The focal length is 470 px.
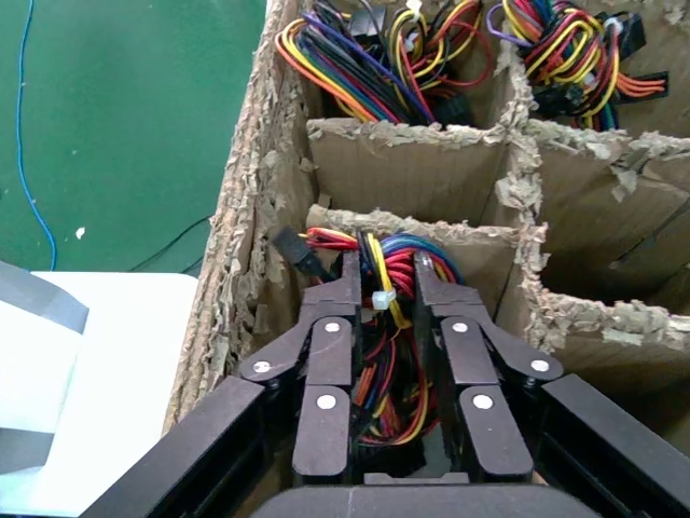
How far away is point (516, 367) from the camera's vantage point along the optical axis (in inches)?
3.82

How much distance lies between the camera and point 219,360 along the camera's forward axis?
5.89 inches

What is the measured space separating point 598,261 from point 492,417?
22.4 centimetres

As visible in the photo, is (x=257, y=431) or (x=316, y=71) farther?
(x=316, y=71)

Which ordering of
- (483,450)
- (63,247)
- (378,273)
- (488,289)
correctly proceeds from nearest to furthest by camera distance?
(483,450) < (378,273) < (488,289) < (63,247)

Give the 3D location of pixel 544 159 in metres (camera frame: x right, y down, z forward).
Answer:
(0.085, -0.042, 0.197)

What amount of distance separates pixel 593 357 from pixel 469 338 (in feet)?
0.352

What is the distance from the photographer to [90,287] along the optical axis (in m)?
0.903

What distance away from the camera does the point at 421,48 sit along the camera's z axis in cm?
20.8

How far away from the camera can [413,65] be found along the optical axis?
206mm

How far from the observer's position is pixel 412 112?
200 mm

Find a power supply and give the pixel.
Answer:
(392, 329)

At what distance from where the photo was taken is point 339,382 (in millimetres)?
91

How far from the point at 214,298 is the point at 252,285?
1.7cm

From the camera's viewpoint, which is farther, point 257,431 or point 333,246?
point 333,246

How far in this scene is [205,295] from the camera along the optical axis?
157 mm

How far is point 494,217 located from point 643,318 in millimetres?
72

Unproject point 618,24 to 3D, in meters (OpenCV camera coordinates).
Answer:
(0.117, -0.101, 0.198)
